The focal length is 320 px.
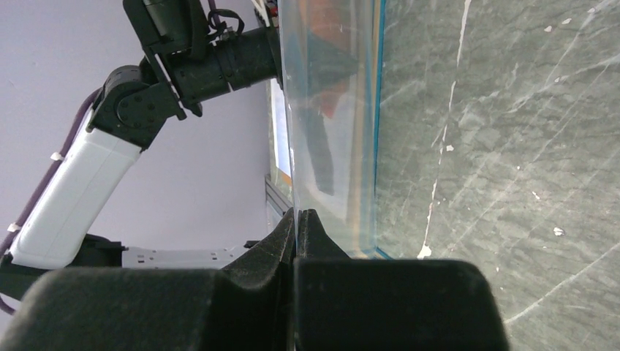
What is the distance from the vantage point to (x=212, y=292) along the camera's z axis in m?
0.033

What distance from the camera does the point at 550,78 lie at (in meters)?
0.221

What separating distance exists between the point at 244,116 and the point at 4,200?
1.569ft

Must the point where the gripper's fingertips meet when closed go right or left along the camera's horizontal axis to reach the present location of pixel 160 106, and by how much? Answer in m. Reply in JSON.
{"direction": "left", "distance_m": 0.151}

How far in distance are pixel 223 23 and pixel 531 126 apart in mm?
312

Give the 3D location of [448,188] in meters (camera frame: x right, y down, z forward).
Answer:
(0.134, 0.014, 0.318)

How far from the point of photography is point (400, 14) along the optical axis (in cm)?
33.3

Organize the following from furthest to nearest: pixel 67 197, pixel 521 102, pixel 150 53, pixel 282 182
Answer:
pixel 282 182, pixel 67 197, pixel 150 53, pixel 521 102

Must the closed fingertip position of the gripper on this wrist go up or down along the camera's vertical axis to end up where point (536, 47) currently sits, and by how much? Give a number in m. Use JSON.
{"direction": "up", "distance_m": 0.109}

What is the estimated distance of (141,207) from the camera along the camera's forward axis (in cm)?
70.9

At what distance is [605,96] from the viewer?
0.197 metres

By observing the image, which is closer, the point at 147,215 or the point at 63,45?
the point at 63,45

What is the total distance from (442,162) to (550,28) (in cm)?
14.0

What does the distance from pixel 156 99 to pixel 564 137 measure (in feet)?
1.149

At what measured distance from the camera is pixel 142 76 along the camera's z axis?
320 millimetres

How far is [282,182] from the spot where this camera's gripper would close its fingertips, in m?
0.606

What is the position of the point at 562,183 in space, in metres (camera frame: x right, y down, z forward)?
(0.178, 0.007, 0.226)

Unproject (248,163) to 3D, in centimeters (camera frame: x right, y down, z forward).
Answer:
(-17.0, -2.7, 79.8)

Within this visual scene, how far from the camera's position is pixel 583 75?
0.205 m

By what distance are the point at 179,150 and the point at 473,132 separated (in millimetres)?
611

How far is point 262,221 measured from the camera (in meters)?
0.897

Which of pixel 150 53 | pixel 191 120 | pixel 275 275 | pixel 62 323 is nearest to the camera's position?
pixel 62 323

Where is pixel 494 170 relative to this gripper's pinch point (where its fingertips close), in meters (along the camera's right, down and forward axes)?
(0.160, -0.022, 0.122)

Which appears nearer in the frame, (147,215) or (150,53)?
(150,53)

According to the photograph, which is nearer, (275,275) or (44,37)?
(275,275)

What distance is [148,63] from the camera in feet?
1.082

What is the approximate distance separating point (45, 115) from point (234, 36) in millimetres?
462
